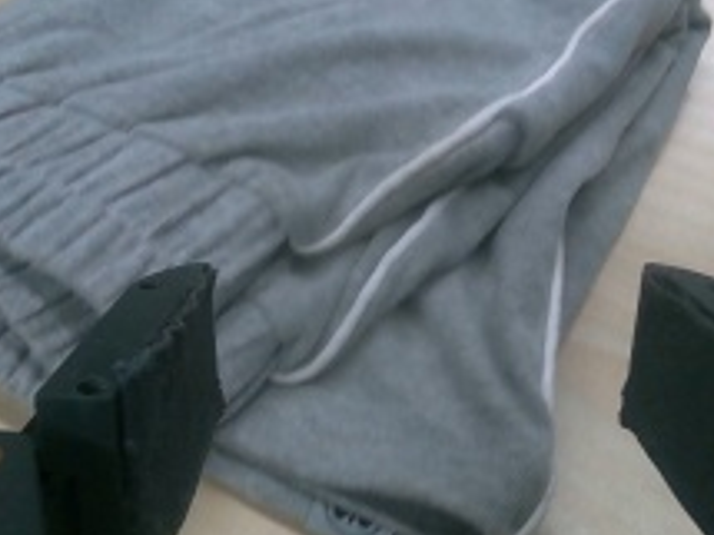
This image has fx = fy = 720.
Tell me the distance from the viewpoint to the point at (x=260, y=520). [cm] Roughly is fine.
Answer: 15 centimetres
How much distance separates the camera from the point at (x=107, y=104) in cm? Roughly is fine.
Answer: 18 centimetres
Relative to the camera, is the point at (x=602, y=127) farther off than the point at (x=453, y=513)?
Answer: Yes
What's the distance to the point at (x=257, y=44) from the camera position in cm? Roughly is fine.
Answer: 19 centimetres
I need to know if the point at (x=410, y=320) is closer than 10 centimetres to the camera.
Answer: No
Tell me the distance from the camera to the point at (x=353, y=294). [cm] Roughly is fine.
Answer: 17 centimetres
